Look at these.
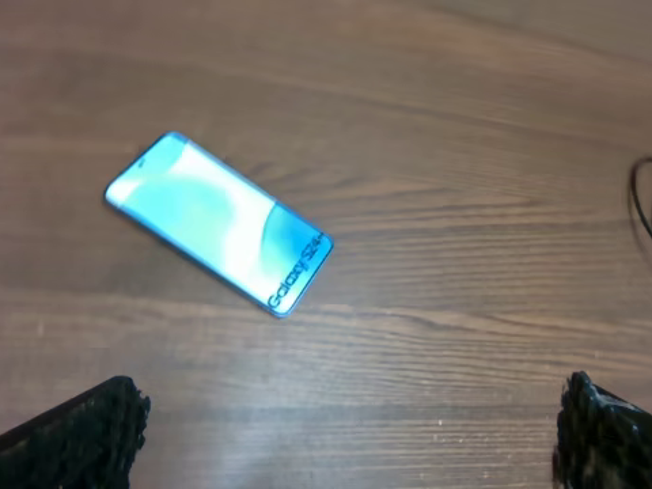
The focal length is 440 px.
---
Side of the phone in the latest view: left.
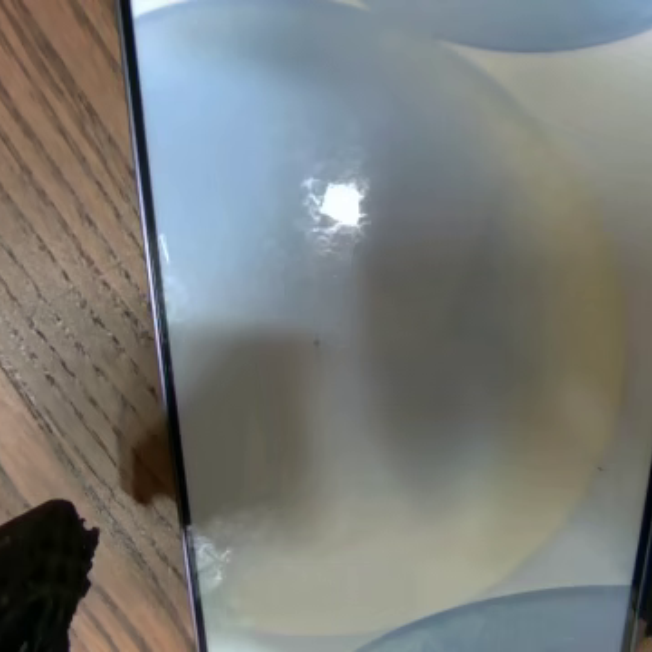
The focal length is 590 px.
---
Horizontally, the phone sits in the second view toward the right.
